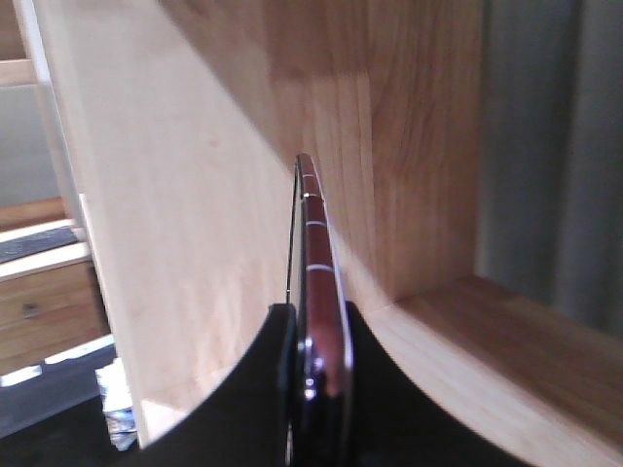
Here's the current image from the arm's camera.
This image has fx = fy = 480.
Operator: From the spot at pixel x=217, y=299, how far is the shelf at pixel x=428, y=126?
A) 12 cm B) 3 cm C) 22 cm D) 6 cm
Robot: C
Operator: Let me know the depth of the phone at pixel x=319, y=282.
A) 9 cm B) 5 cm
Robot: A
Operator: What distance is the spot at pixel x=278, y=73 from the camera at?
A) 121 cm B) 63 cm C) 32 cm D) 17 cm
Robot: C
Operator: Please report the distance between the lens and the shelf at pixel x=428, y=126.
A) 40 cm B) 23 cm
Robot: A
